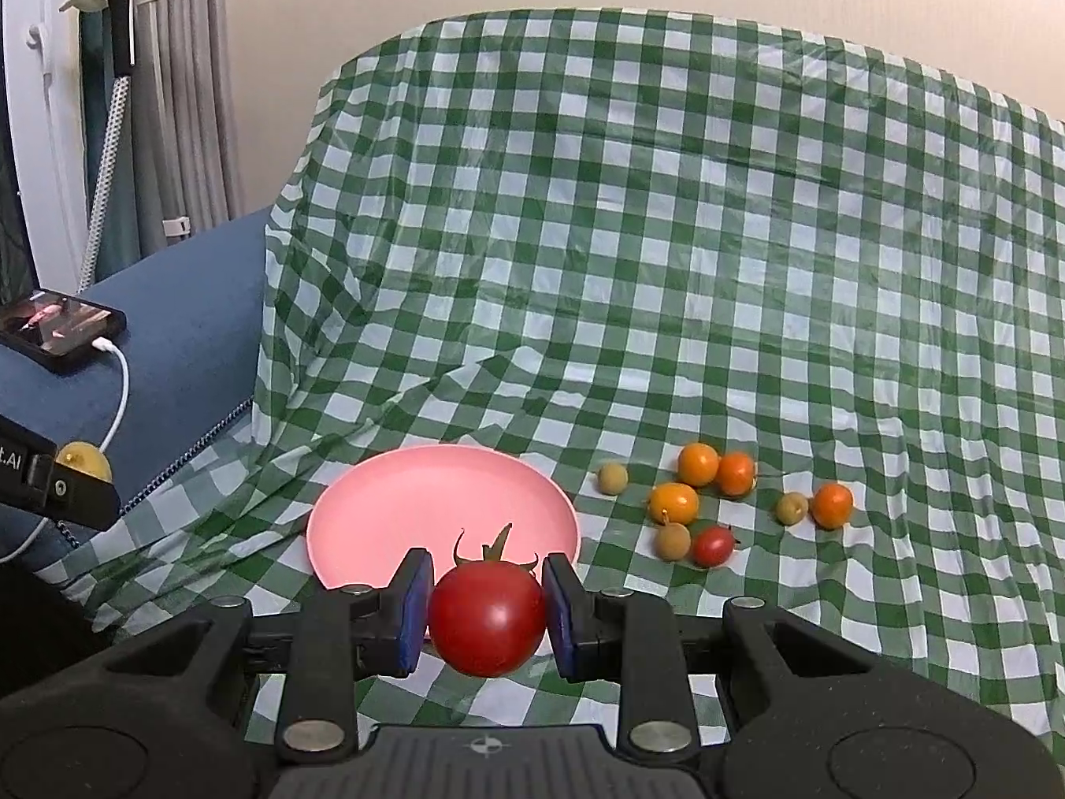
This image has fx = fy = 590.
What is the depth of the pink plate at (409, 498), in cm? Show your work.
Real span ≈ 19.6 cm
Edges: (307, 529), (564, 493)
Span in pixels = √((564 − 307)² + (529 − 493)²) = 260 px
Distance from the camera = focal length × real span / span in pixels = 590 × 19.6 / 260 = 44.5 cm
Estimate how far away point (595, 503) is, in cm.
48.4
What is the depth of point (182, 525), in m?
0.399
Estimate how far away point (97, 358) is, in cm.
37.0
